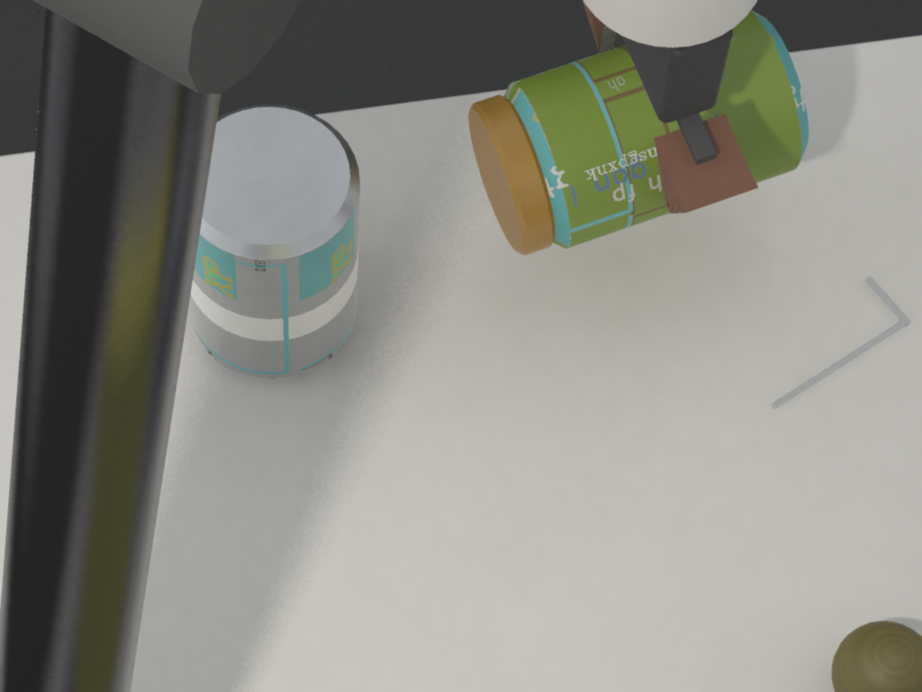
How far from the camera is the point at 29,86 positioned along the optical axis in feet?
6.128

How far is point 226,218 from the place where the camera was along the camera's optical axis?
38.04 inches

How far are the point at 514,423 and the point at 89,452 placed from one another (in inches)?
18.35

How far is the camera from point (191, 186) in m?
0.543

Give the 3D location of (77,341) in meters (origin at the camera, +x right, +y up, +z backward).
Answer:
(-0.090, 0.001, -0.571)

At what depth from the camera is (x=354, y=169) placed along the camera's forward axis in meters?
0.983

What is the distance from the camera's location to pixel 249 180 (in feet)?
3.200

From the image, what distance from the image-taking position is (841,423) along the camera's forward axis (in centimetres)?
106.0

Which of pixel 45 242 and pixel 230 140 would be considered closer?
pixel 45 242

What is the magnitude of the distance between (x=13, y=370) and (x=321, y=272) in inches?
6.22

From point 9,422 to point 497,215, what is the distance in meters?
0.229

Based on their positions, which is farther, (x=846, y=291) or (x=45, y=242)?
(x=846, y=291)

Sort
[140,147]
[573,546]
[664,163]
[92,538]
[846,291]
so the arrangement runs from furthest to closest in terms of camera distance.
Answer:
[846,291], [573,546], [664,163], [92,538], [140,147]

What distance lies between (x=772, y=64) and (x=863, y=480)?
18.5 cm

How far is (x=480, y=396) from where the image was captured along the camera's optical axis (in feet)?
3.471

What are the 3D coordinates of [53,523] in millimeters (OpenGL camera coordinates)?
(-105, -46, -624)

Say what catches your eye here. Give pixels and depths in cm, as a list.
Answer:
- hex key [853,354]: 107.4 cm
- can [276,243]: 96.2 cm

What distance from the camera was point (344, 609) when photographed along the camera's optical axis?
100.7 centimetres
